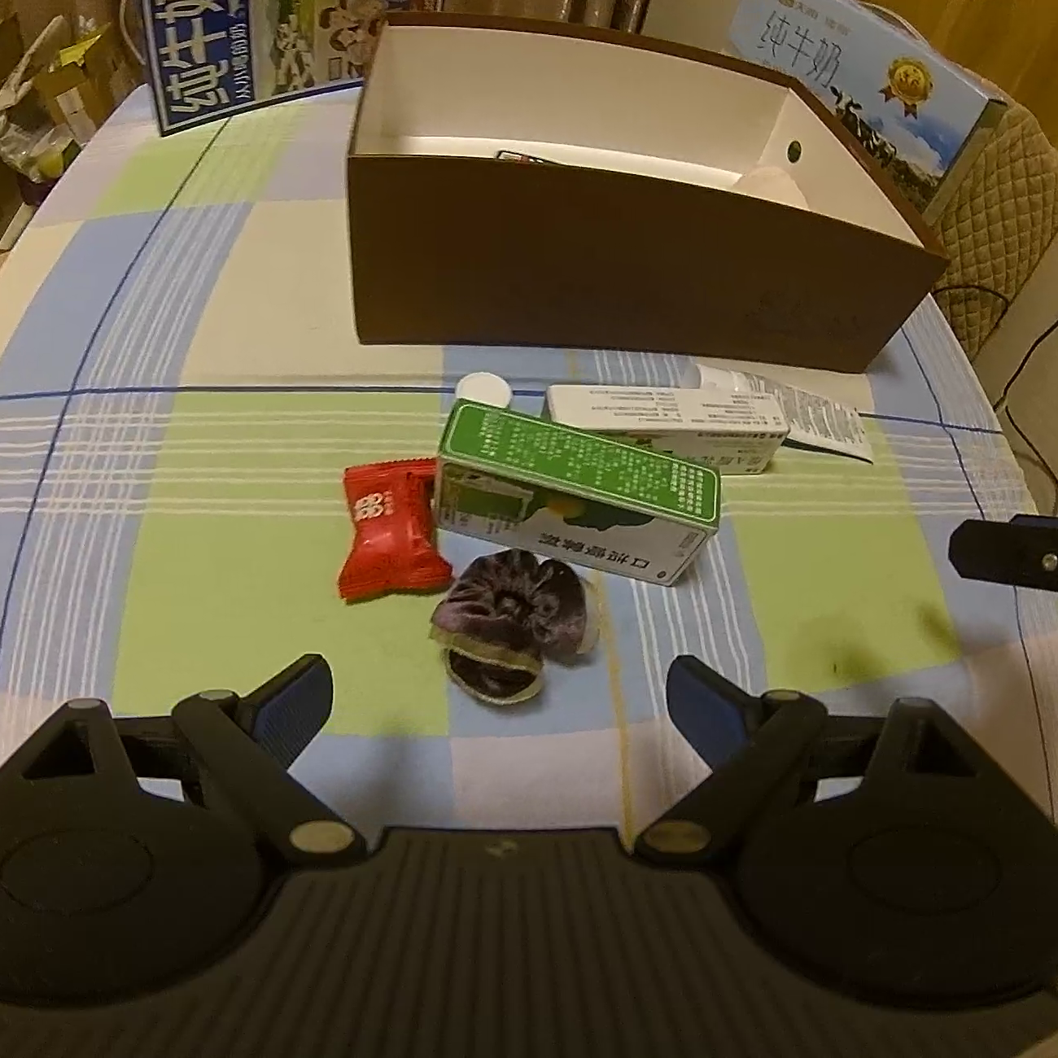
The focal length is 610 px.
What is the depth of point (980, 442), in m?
0.367
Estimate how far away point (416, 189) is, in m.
0.232
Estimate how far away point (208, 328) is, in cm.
31.3
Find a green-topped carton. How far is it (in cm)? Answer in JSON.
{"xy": [582, 497], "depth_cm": 23.4}
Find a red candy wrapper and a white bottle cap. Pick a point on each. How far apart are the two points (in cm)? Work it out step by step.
Red candy wrapper: pixel (391, 534), depth ≈ 24.9 cm
White bottle cap: pixel (484, 389), depth ≈ 26.3 cm
Gap across the image ≈ 7.4 cm
Depth gap = 26.3 − 24.9 = 1.4 cm
Distance = √(gap across the image² + depth gap²) = √(7.4² + 1.4²) = 7.5 cm
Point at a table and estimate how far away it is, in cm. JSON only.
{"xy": [110, 505], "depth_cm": 25.7}
